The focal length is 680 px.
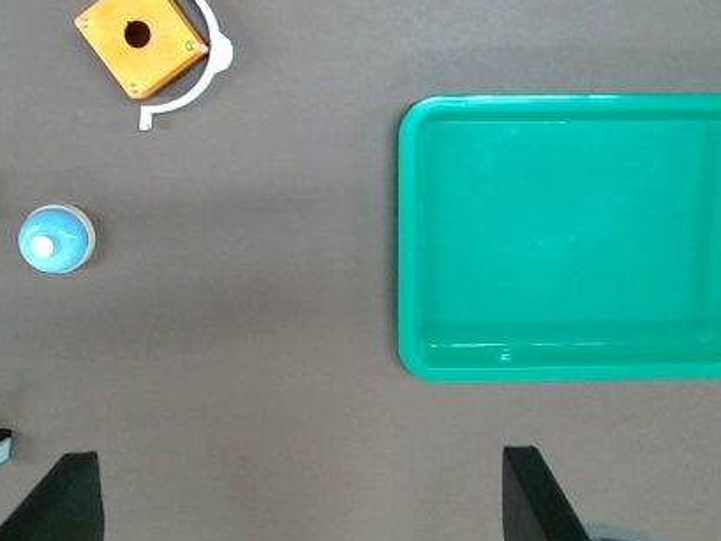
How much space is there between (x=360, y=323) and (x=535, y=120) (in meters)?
0.248

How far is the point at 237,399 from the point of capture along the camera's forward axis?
676mm

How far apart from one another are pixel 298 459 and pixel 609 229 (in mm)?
373

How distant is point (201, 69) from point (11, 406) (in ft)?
1.248

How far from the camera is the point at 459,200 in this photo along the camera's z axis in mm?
628

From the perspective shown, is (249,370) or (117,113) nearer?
(117,113)

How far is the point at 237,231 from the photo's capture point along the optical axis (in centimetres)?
63.3

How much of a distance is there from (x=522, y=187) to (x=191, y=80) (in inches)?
12.42

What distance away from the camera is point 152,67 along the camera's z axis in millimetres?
534

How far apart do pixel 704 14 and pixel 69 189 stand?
1.949 ft

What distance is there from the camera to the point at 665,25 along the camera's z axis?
0.592 metres

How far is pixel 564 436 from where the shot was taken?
692mm

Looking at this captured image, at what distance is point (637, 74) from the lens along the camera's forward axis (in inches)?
23.71

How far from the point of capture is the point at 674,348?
0.660m

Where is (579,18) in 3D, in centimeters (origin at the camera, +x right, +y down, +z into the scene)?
(19.3, -22.3, 58.8)

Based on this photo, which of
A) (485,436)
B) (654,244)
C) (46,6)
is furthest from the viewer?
(485,436)

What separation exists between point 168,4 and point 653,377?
21.48 inches

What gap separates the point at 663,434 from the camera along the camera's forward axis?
0.694 m

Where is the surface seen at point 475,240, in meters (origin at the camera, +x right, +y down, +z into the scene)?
(0.106, -0.029, 0.639)

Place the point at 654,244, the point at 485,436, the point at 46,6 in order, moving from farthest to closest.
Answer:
the point at 485,436, the point at 654,244, the point at 46,6

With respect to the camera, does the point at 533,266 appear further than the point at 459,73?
Yes

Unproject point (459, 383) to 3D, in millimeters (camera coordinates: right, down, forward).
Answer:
(96, 108, 676)
